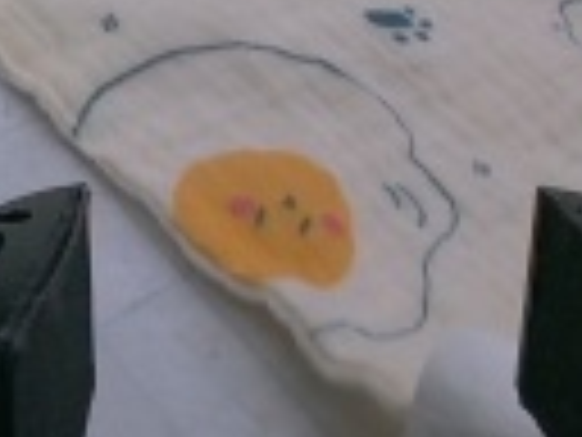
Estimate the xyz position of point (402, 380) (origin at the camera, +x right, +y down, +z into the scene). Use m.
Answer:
(0.019, 0.028, 0.171)

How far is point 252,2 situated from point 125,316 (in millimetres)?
90

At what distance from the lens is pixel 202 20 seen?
0.726 feet

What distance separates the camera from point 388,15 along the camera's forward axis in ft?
0.762

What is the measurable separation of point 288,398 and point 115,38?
0.301 ft

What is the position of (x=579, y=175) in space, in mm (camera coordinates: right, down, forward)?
(59, -9, 209)

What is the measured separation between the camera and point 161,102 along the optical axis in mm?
203

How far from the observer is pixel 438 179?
202 mm

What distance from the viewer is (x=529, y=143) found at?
212 millimetres

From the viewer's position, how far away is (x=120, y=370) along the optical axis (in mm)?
163

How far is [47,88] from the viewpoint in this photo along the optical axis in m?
0.200

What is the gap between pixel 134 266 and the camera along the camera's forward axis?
6.97 inches

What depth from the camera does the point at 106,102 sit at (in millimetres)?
201

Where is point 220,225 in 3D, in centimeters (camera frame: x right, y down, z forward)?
(-1.4, 0.1, 18.5)
